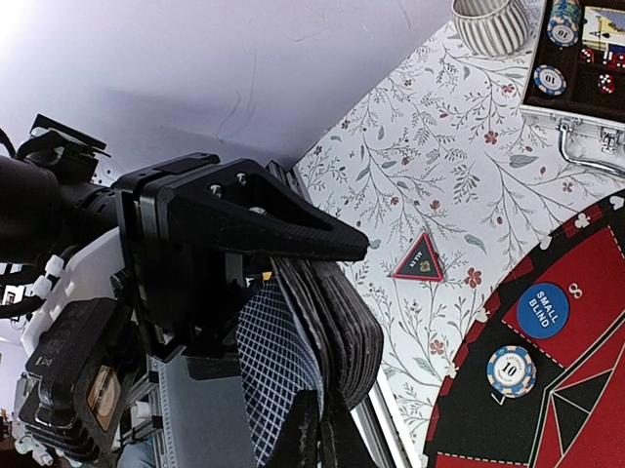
If this image loads line by line from the bottom up, which of the black triangular marker located at 420,265 or the striped cup located at 493,26 appears on screen first?
(A) the black triangular marker
(B) the striped cup
=> (A) the black triangular marker
Say the black triangular marker located at 420,265 is blown leftward. Does it drift toward the middle or the edge of the image?
(A) the edge
(B) the middle
=> (B) the middle
Rejecting the object shown lower in the frame, which of the black triangular marker located at 420,265 or the striped cup located at 493,26 would be chosen?
(A) the black triangular marker
(B) the striped cup
=> (B) the striped cup
